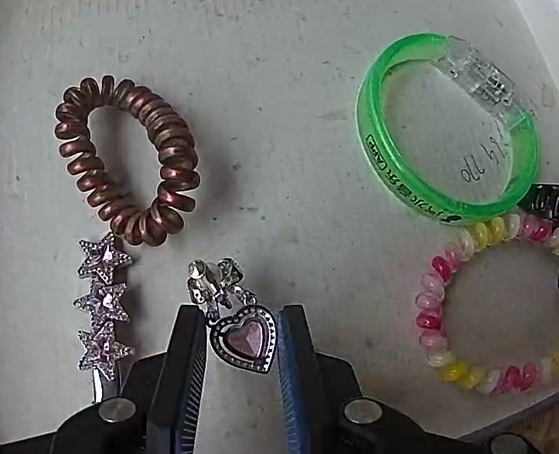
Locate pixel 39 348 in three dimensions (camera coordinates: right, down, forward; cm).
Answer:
(-7.4, 3.9, 13.3)

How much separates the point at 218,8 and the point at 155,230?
0.323 feet

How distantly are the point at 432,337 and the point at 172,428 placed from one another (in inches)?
4.21

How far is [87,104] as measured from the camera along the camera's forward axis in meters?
0.14

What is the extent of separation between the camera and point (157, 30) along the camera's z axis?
16.8 centimetres

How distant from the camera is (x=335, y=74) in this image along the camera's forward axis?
0.18 m

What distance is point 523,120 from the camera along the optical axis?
0.17 metres

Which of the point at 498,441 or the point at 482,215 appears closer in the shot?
the point at 498,441

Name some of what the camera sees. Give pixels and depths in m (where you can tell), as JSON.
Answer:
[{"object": "star hair clip", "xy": [102, 303], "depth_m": 0.132}, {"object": "brown coil tie", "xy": [125, 160]}, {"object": "heart pendant", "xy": [243, 340], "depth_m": 0.129}]

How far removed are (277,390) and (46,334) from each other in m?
0.07

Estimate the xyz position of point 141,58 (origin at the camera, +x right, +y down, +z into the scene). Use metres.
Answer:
(-0.051, -0.062, 0.164)

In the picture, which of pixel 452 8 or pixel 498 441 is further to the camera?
pixel 452 8

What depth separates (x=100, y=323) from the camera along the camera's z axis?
13.1 cm

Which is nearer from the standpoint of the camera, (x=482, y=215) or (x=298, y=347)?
(x=298, y=347)

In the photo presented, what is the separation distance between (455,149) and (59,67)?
0.16 m

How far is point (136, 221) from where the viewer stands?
137mm

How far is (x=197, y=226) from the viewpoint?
151 millimetres

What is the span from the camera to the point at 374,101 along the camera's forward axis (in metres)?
0.16
